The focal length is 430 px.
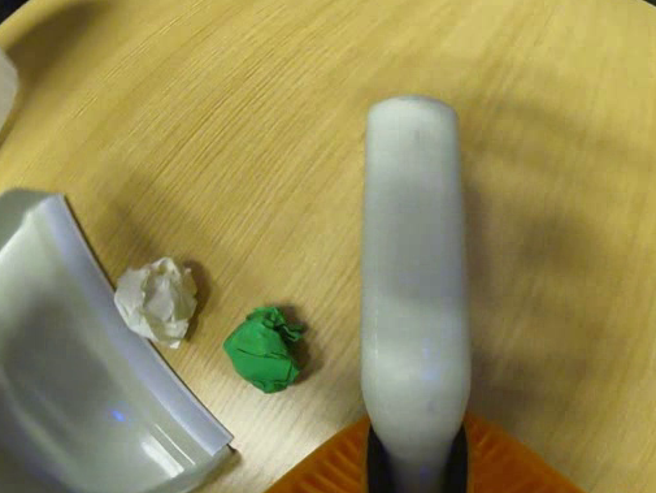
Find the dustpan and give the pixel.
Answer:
(55, 381)

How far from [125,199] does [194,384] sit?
124 millimetres

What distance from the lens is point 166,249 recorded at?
8.17 inches

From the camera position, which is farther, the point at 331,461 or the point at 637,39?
the point at 637,39

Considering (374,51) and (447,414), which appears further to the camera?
(374,51)

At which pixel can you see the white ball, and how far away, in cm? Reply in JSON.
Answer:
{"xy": [156, 299], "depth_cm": 17.7}

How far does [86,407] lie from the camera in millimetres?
186

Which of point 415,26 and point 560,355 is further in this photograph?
point 415,26

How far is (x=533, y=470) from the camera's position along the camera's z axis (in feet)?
0.295

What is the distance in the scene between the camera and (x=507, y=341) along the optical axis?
6.49 inches

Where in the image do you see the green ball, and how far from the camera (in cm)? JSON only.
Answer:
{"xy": [264, 350], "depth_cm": 16.0}

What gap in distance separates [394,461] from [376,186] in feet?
0.331

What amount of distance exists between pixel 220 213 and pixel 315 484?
0.153 metres

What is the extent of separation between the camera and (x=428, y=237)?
0.401 ft

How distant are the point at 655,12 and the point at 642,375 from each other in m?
0.325

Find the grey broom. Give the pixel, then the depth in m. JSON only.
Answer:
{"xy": [415, 263], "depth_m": 0.121}

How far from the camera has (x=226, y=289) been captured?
0.194 m

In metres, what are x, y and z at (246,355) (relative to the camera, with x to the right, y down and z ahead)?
(-0.035, 0.050, 0.163)

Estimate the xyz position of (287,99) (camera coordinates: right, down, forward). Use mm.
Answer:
(-26, -96, 227)

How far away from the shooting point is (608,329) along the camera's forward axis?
15.6 centimetres

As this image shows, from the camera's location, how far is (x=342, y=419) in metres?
0.167
